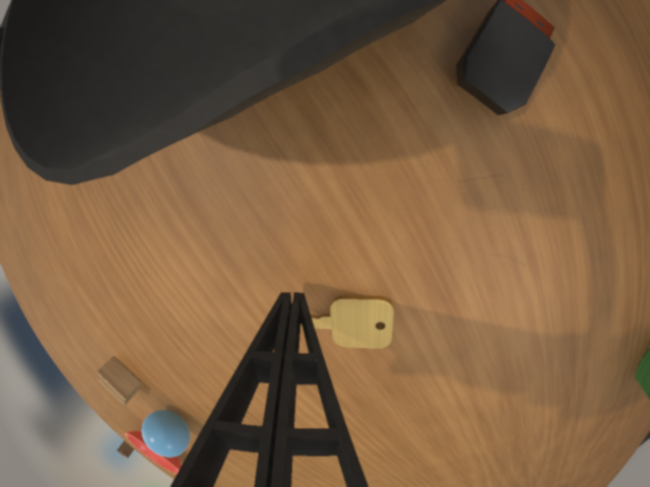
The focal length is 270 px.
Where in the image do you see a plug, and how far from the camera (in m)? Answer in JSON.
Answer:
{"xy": [506, 56], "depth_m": 0.051}

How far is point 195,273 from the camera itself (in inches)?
4.38

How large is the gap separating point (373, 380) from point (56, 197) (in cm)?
23.5

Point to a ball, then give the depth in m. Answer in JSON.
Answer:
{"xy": [166, 433], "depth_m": 0.146}

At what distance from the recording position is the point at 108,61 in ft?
0.20

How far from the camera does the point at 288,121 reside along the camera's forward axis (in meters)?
0.08

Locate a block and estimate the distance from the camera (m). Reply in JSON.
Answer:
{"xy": [118, 380], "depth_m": 0.157}

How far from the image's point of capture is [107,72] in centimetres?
6.2

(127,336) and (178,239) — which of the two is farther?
(127,336)

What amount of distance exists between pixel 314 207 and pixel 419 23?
7.2 centimetres

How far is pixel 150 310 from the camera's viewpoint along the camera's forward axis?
5.12 inches

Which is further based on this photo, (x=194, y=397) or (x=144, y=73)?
(x=194, y=397)

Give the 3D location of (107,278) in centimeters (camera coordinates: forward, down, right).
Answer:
(13.2, 2.2, -13.8)

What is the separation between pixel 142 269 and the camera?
0.12 metres

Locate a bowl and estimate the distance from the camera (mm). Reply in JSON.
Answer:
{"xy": [152, 455], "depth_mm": 238}

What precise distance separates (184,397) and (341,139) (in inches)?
7.87

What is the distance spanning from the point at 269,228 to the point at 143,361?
160mm

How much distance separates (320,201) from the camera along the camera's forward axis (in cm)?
8.9

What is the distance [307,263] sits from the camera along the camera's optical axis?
0.10 m

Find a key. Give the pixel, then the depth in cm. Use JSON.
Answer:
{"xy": [359, 321], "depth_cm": 9.9}

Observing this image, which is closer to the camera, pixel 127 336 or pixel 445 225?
pixel 445 225

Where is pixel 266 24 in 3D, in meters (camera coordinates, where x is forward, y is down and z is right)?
(0.064, -0.069, -0.018)
